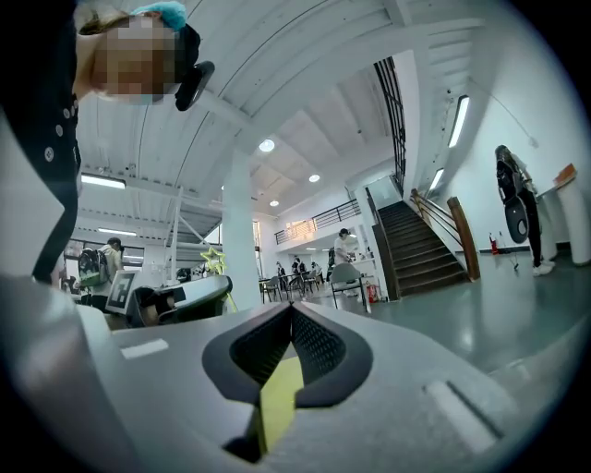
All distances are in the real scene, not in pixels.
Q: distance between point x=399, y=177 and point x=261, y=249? 7.28 m
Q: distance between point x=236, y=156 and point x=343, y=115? 5.17 m
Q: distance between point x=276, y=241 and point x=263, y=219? 1.54 m
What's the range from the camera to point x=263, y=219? I'd say 8.23 m.
